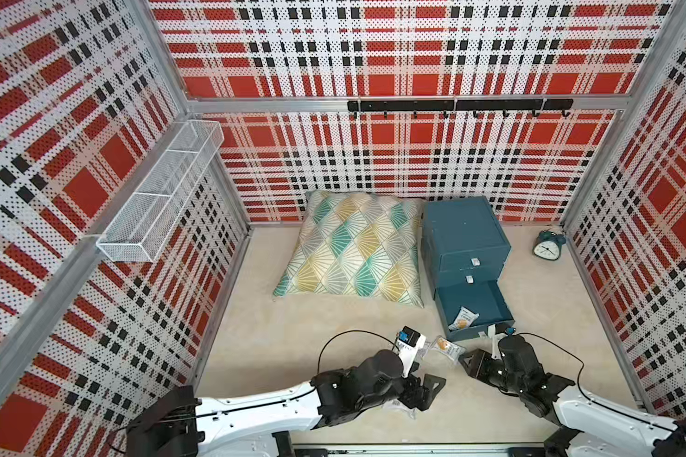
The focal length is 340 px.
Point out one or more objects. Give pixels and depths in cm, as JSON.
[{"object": "patterned green yellow pillow", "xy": [352, 244], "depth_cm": 96.2}, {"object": "teal alarm clock", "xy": [548, 244], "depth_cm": 109.8}]
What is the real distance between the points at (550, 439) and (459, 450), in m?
0.211
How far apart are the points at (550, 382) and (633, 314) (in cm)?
47.6
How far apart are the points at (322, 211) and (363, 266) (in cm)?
24.9
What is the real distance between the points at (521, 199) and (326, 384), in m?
0.970
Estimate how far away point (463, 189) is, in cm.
120.2
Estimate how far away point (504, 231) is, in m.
0.915
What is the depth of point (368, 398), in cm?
60.9
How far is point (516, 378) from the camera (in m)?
0.673
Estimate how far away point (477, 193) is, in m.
1.217
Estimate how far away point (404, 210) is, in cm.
108.5
